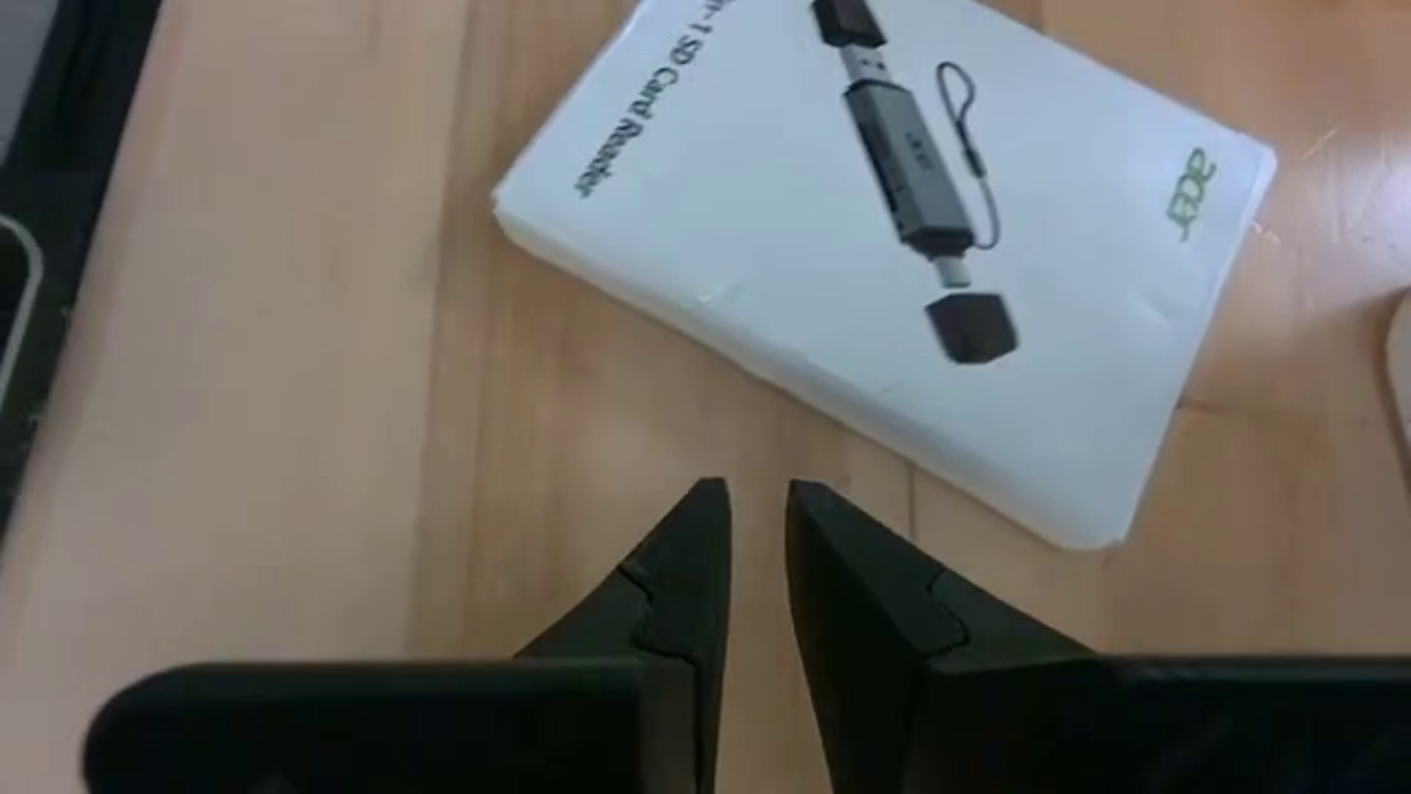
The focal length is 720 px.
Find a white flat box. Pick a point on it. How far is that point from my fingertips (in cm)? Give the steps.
Where the fingertips would meet: pixel (770, 520), depth ≈ 10.9 cm
White flat box: pixel (882, 245), depth ≈ 11.8 cm
Ahead = object depth - fingertip depth = 11.8 - 10.9 = 0.9 cm
Right of the fingertips ≈ 1.9 cm
Down from the fingertips ≈ -4.3 cm
Distance = √(ahead² + right² + down²) = √(0.9² + 1.9² + (-4.3)²) = 4.8 cm
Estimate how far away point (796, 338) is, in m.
0.113
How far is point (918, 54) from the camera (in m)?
0.132
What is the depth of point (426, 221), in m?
0.130
